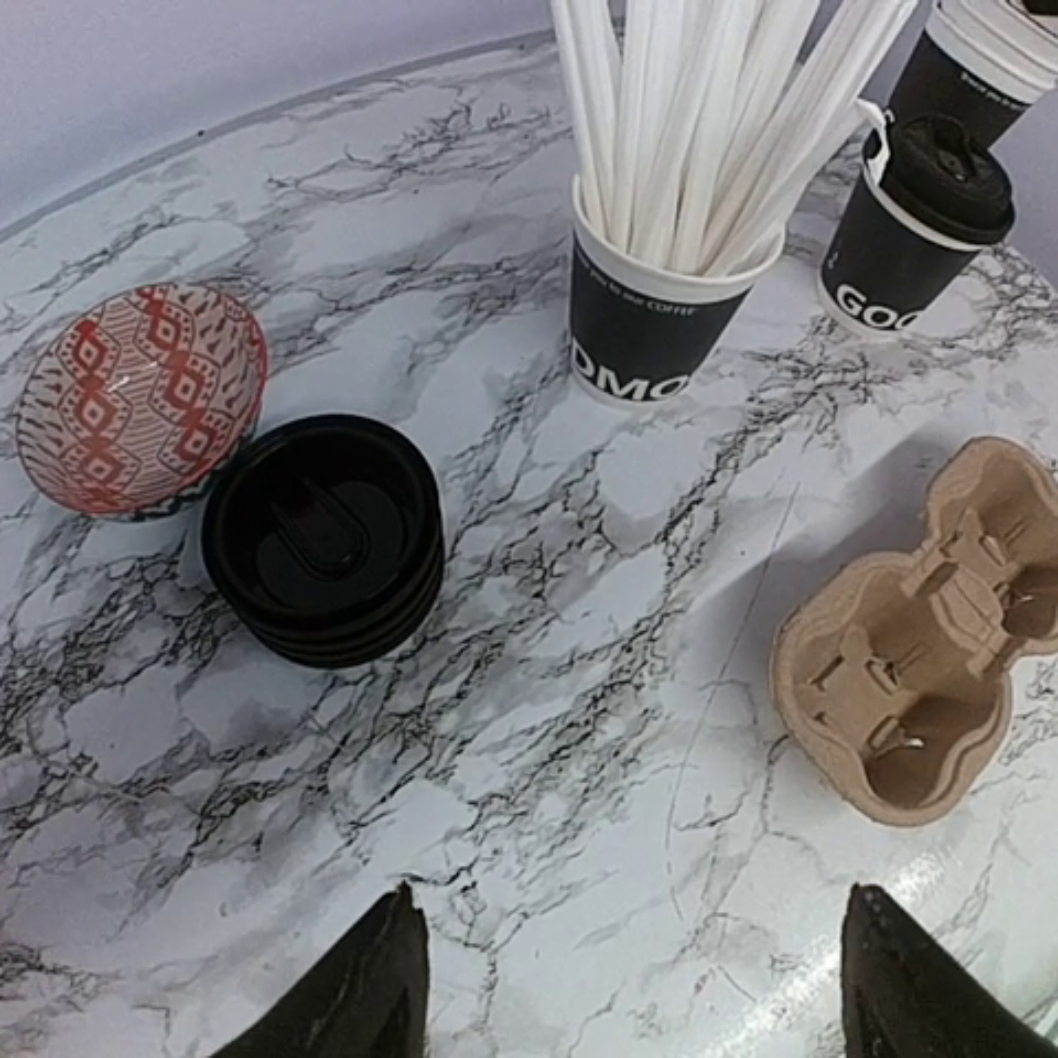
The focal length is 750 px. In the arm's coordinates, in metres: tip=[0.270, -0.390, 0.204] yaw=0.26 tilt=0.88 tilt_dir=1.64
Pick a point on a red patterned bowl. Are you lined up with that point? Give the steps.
Red patterned bowl: at (139, 397)
Going straight down, the gripper lands at: (525, 888)
Gap right in the picture ≈ -0.198 m
Gap up in the picture ≈ 0.200 m
Picture right, in the arm's axes = (cos(yaw), sin(yaw)) = (cos(0.26), sin(0.26)) = (0.966, 0.257)
Picture up, in the arm's axes = (-sin(yaw), cos(yaw)) = (-0.257, 0.966)
Move = gap right × picture right + gap up × picture up = -0.198 × (0.966, 0.257) + 0.200 × (-0.257, 0.966) = (-0.243, 0.142) m
Goal = tip + move = (0.270, -0.390) + (-0.243, 0.142) = (0.027, -0.248) m
Length of the move = √((-0.243)² + 0.142²) = 0.281 m
Lined up (within 0.02 m)? 0.281 ≥ 0.02, so no
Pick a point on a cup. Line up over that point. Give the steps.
Cup: at (924, 210)
Going straight down, the gripper lands at: (525, 888)
Gap right in the picture ≈ 0.165 m
Gap up in the picture ≈ 0.284 m
Picture right, in the arm's axes = (cos(yaw), sin(yaw)) = (cos(0.26), sin(0.26)) = (0.966, 0.257)
Picture up, in the arm's axes = (-sin(yaw), cos(yaw)) = (-0.257, 0.966)
Move = gap right × picture right + gap up × picture up = 0.165 × (0.966, 0.257) + 0.284 × (-0.257, 0.966) = (0.086, 0.317) m
Goal = tip + move = (0.270, -0.390) + (0.086, 0.317) = (0.356, -0.073) m
Length of the move = √(0.086² + 0.317²) = 0.328 m
Lined up before moving (within 0.02 m)? 0.328 ≥ 0.02, so no
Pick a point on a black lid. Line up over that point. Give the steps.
Black lid: at (320, 530)
Going straight down, the gripper lands at: (525, 888)
Gap right in the picture ≈ -0.085 m
Gap up in the picture ≈ 0.126 m
Picture right, in the arm's axes = (cos(yaw), sin(yaw)) = (cos(0.26), sin(0.26)) = (0.966, 0.257)
Picture up, in the arm's axes = (-sin(yaw), cos(yaw)) = (-0.257, 0.966)
Move = gap right × picture right + gap up × picture up = -0.085 × (0.966, 0.257) + 0.126 × (-0.257, 0.966) = (-0.114, 0.100) m
Goal = tip + move = (0.270, -0.390) + (-0.114, 0.100) = (0.156, -0.290) m
Length of the move = √((-0.114)² + 0.100²) = 0.152 m
Lined up before moving (within 0.02 m)? 0.152 ≥ 0.02, so no
